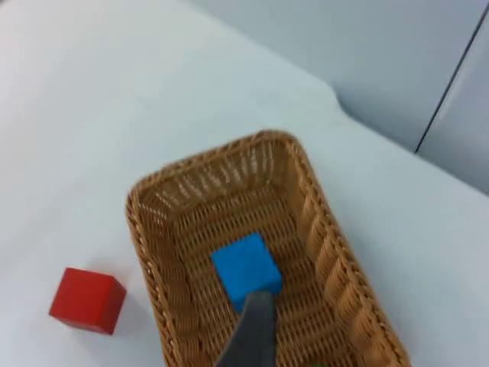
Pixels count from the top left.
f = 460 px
For my lab report, what is the width of the red cube near (89, 298)?
Answer: 63 millimeters.
Which has the larger depth value, the wicker basket near (250, 185) or the blue block near (247, 269)?
Answer: The wicker basket.
what depth is the red cube near (89, 298) at
Answer: 436 millimeters.
How far would I have to move to get from the blue block near (247, 269) to the red cube near (89, 298) in a straight line?
Answer: 151 millimeters.
